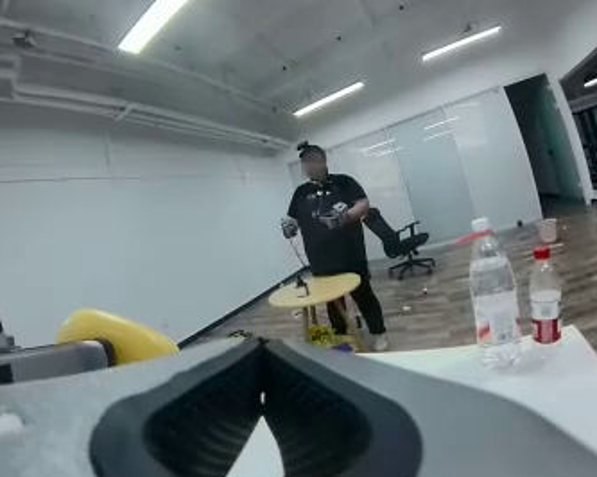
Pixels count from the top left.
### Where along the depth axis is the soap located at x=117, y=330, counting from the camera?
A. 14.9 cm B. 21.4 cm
A

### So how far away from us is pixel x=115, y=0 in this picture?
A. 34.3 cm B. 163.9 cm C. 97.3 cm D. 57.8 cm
B

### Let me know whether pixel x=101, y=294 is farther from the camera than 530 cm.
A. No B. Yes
A

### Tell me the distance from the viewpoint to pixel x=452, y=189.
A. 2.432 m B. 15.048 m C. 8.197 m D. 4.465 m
D

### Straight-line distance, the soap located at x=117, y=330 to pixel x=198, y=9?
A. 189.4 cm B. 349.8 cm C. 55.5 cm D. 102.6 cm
B

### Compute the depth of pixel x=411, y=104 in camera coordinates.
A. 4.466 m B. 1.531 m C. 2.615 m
A

